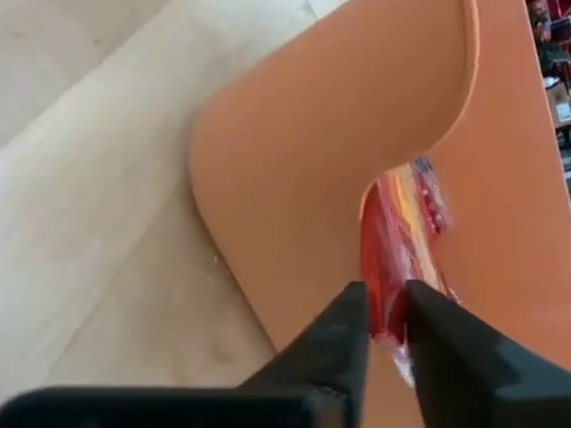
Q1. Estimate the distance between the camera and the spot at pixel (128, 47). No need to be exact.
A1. 164 mm.

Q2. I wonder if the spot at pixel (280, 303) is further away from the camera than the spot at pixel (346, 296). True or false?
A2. True.

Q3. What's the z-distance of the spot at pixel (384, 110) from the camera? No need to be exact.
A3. 101 mm.

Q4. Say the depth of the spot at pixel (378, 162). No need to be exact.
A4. 105 mm.

